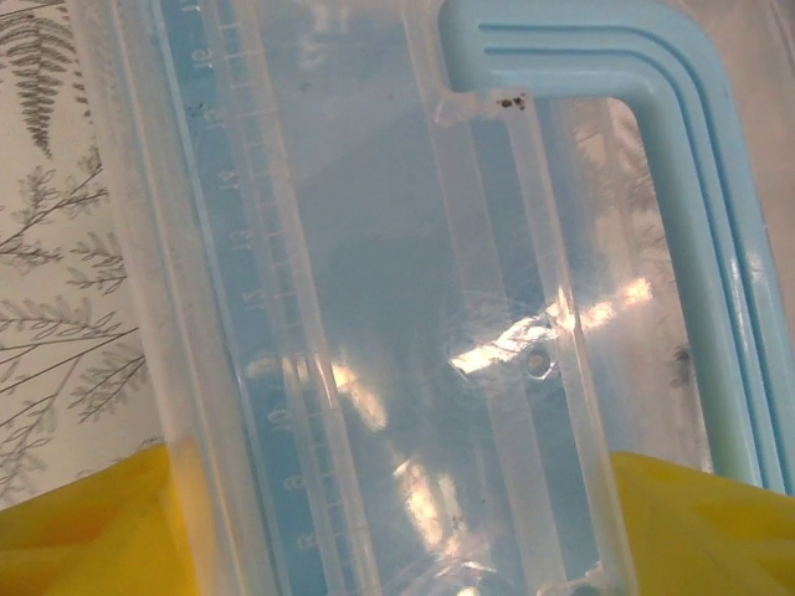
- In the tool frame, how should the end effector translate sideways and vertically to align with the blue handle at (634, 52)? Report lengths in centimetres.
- It's 5.2 centimetres right and 7.5 centimetres up in the gripper's frame.
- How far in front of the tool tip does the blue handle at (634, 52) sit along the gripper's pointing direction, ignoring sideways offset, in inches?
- Around 2.2 inches forward.
